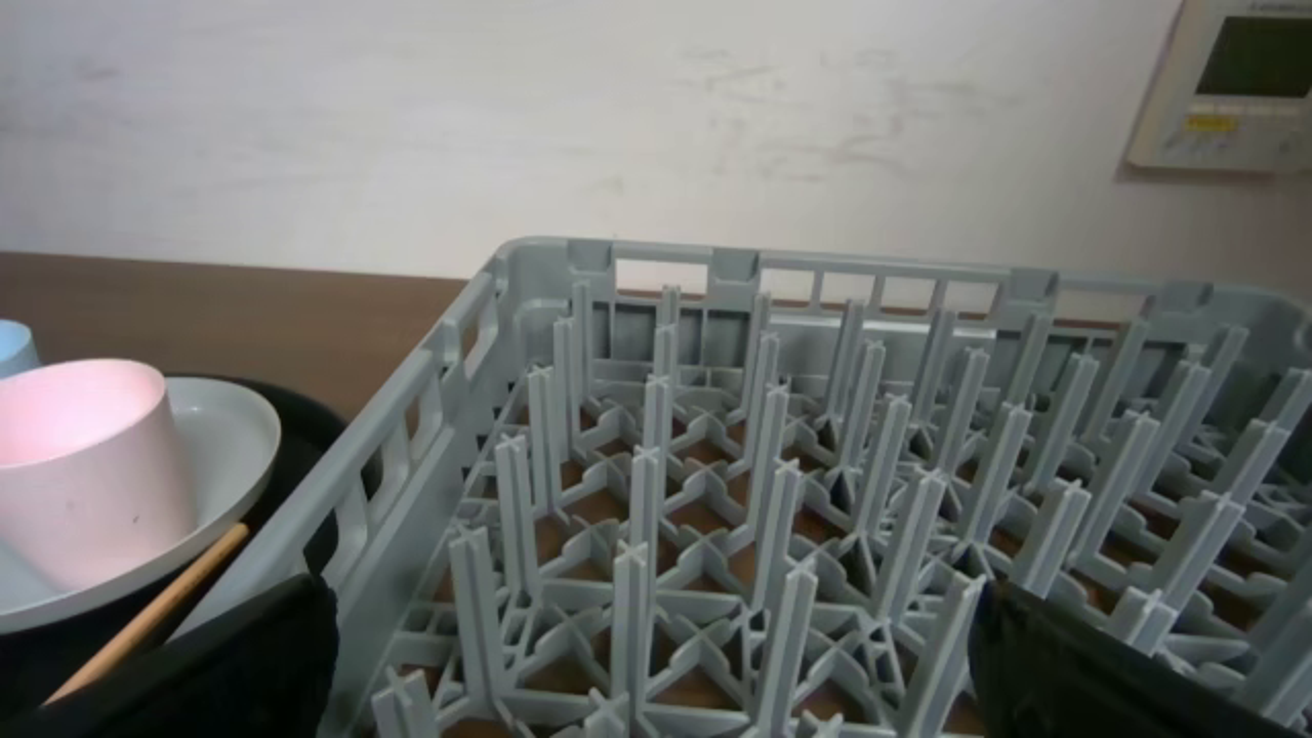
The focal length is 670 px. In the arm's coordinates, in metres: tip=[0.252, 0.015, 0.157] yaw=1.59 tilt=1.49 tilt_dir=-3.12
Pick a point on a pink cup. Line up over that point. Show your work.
Pink cup: pixel (97, 505)
Spot straight below the gripper: below the picture
Error right in the picture ≈ -0.227 m
Error up in the picture ≈ 0.142 m
Picture right, in the arm's axes = (cos(yaw), sin(yaw)) = (cos(1.59), sin(1.59)) = (-0.019, 1.000)
Picture up, in the arm's axes = (-sin(yaw), cos(yaw)) = (-1.000, -0.019)
Move = error right * picture right + error up * picture up = -0.227 * (-0.019, 1.000) + 0.142 * (-1.000, -0.019) = (-0.138, -0.230) m
Target = tip + move = (0.252, 0.015) + (-0.138, -0.230) = (0.114, -0.215) m
Distance to move = sqrt((-0.138)^2 + (-0.230)^2) = 0.268 m
Lined up before the move (within 0.02 m)? 0.268 >= 0.02, so no
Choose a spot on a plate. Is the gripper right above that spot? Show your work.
Plate: pixel (226, 419)
Spot straight below the gripper: below the picture
Error right in the picture ≈ -0.254 m
Error up in the picture ≈ 0.265 m
Picture right, in the arm's axes = (cos(yaw), sin(yaw)) = (cos(1.59), sin(1.59)) = (-0.019, 1.000)
Picture up, in the arm's axes = (-sin(yaw), cos(yaw)) = (-1.000, -0.019)
Move = error right * picture right + error up * picture up = -0.254 * (-0.019, 1.000) + 0.265 * (-1.000, -0.019) = (-0.260, -0.259) m
Target = tip + move = (0.252, 0.015) + (-0.260, -0.259) = (-0.008, -0.244) m
Distance to move = sqrt((-0.260)^2 + (-0.259)^2) = 0.367 m
Lined up (within 0.02 m)? 0.367 >= 0.02, so no
